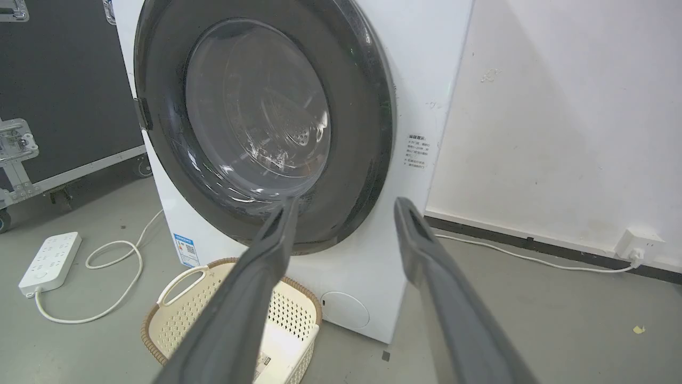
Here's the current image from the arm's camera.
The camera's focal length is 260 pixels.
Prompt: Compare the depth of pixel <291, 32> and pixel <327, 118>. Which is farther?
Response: pixel <327, 118>

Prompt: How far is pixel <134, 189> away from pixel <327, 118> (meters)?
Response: 1.199

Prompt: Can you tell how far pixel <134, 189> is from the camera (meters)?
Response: 1.178

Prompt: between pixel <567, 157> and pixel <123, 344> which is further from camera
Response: pixel <567, 157>

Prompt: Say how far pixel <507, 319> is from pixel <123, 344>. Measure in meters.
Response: 0.935

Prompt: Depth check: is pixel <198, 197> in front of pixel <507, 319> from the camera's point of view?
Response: yes

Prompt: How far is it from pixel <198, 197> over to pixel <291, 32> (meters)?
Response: 0.368

